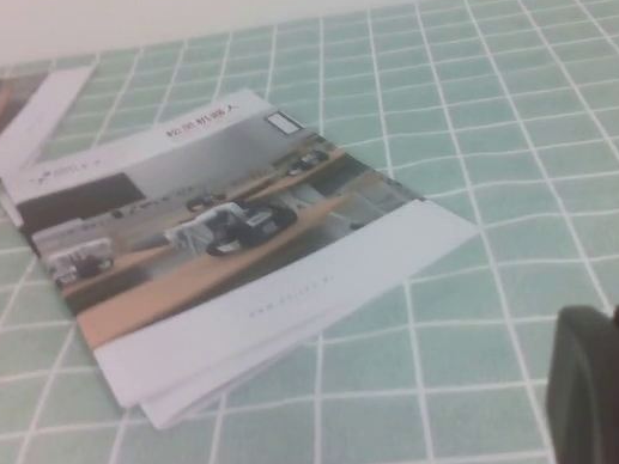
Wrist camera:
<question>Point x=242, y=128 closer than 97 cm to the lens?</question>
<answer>Yep.</answer>
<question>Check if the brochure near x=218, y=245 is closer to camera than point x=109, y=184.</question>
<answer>Yep.</answer>
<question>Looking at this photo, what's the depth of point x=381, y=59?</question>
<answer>Approx. 63.1 cm.</answer>
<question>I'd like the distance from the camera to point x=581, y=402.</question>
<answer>Approx. 9.3 cm.</answer>
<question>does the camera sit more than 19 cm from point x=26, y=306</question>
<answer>Yep.</answer>
